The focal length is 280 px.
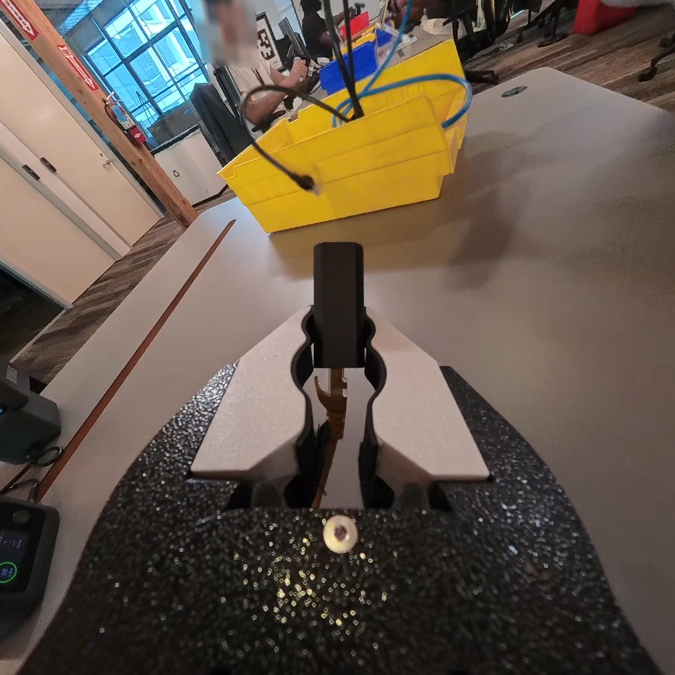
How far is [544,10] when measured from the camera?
3.009 m

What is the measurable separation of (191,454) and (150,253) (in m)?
4.155

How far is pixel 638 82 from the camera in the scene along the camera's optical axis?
166.4 cm

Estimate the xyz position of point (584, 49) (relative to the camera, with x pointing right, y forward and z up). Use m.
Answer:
(2.006, 2.297, 2.334)

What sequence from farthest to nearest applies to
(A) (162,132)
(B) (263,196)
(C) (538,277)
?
(A) (162,132) → (B) (263,196) → (C) (538,277)

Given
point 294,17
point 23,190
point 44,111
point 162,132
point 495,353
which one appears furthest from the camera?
point 162,132

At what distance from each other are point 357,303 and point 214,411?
0.209 feet

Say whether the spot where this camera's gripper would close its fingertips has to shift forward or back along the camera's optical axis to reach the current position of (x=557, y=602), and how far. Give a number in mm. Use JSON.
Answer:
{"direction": "back", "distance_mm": 110}

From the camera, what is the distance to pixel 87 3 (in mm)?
3628

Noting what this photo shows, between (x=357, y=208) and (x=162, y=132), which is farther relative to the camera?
(x=162, y=132)

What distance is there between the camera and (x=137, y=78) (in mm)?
4177

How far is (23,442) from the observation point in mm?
281

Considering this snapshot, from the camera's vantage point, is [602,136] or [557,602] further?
[602,136]

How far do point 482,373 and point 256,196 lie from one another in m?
0.370

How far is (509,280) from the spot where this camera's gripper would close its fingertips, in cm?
14.1

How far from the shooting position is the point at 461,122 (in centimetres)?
33.3

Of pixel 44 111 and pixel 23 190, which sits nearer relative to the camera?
pixel 23 190

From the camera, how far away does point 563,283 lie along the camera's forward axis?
0.189 m

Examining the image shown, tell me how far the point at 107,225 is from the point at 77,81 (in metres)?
1.679

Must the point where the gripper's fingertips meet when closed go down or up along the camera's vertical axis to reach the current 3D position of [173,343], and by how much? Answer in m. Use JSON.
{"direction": "down", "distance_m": 0.023}

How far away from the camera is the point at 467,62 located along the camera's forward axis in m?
3.318

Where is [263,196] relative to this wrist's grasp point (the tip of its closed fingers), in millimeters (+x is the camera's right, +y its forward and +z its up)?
(-102, 237, 179)

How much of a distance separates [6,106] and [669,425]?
5299 millimetres

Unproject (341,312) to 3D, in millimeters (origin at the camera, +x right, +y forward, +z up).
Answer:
(2, 111, 10)

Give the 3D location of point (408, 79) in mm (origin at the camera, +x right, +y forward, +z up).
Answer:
(95, 380, 345)

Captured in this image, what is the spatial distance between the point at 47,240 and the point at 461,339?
4.582m

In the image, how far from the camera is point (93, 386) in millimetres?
344
